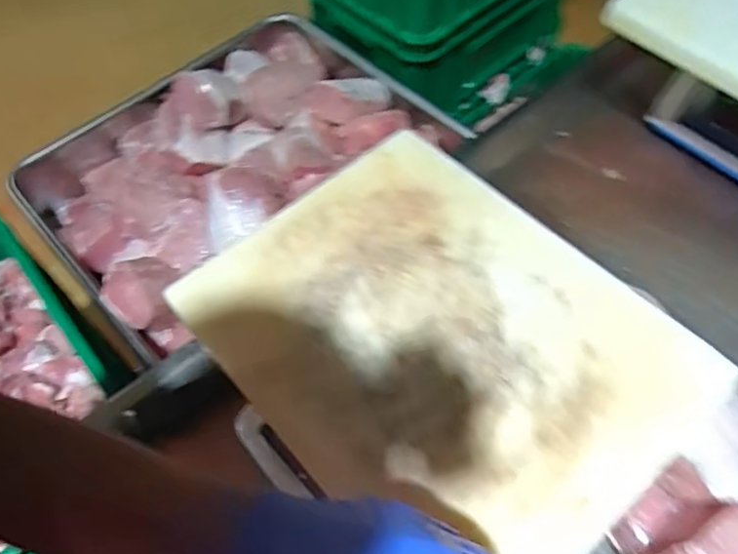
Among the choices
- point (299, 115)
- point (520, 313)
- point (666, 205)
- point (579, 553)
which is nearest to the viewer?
point (579, 553)

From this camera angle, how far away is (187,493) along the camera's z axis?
0.33 meters

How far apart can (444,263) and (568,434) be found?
0.18 metres

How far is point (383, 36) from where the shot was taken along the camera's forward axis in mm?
1138

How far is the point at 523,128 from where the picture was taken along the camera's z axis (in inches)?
33.71

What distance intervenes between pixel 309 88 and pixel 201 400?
0.69 metres

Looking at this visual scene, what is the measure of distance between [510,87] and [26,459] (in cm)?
133.4

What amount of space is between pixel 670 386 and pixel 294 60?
967mm

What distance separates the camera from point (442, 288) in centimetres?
53.4

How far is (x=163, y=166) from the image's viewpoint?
3.524 feet

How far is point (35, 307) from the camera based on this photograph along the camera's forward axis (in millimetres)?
950

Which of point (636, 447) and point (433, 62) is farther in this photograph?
point (433, 62)

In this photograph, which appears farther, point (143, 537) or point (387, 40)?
point (387, 40)

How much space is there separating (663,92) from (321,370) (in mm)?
641

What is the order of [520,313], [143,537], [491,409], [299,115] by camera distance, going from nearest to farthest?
[143,537] < [491,409] < [520,313] < [299,115]

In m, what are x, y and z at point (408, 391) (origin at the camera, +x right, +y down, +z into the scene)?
(0.030, 0.092, 0.474)

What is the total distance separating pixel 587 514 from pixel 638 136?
60.8cm

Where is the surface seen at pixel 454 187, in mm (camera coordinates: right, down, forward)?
(82, -87, 595)

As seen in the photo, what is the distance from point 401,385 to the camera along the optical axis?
47.7cm

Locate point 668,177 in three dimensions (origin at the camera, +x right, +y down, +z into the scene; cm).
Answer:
(39.6, -13.2, 82.8)

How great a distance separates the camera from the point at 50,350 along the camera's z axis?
80.8cm

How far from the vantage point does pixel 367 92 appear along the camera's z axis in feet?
3.68

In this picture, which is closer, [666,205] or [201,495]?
[201,495]
